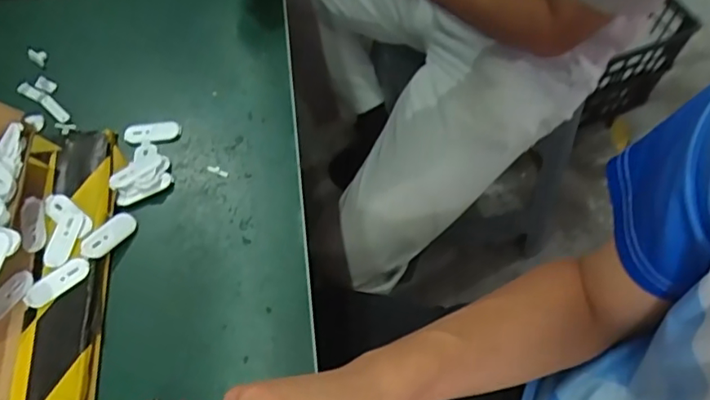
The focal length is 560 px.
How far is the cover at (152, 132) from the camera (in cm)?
51.4
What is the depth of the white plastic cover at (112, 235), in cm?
45.4
